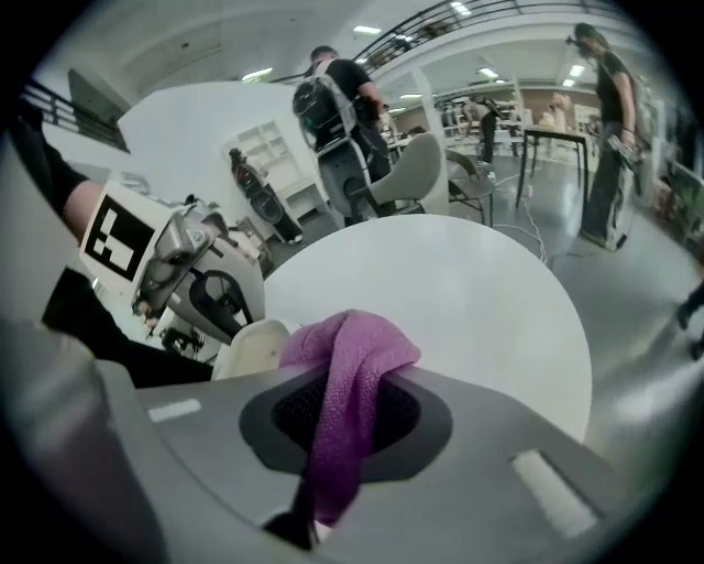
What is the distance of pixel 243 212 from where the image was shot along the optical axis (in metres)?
2.425

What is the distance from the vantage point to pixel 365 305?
22.2 centimetres

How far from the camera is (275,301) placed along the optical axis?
29.8 cm

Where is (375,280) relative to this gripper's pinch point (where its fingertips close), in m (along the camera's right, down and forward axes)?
(0.044, -0.046, 0.141)

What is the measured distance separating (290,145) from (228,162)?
111.7cm

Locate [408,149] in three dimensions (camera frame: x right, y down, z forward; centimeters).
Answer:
(25.3, -55.6, 60.8)

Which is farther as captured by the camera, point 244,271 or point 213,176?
point 213,176

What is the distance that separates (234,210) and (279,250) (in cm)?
109.0

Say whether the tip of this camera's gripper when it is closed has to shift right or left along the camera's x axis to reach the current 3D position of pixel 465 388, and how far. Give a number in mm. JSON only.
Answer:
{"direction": "right", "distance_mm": 60}

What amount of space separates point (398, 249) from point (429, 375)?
22.4 cm

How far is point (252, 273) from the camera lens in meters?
0.153

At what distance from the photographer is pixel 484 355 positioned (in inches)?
4.83

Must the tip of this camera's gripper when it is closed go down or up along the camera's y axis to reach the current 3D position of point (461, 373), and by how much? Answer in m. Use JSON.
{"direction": "down", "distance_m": 0.036}

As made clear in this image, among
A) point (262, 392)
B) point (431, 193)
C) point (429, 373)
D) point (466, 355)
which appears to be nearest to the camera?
point (262, 392)

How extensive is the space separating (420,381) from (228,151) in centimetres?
355.5

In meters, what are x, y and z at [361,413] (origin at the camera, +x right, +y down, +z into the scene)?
(0.006, 0.077, 0.078)

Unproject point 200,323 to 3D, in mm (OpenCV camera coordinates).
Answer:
(-150, 47, 129)

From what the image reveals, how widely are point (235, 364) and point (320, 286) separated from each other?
174mm

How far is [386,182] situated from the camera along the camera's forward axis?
762mm

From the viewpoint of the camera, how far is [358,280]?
0.856 feet

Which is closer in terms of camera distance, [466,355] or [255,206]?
[466,355]

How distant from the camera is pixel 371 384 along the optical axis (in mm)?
80

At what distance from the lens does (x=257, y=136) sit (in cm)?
216.8

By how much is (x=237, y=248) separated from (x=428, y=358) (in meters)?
0.218

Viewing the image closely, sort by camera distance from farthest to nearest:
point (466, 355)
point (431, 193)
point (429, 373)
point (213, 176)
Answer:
point (213, 176) → point (431, 193) → point (466, 355) → point (429, 373)

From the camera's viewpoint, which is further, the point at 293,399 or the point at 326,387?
the point at 326,387

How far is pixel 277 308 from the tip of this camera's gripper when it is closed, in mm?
215
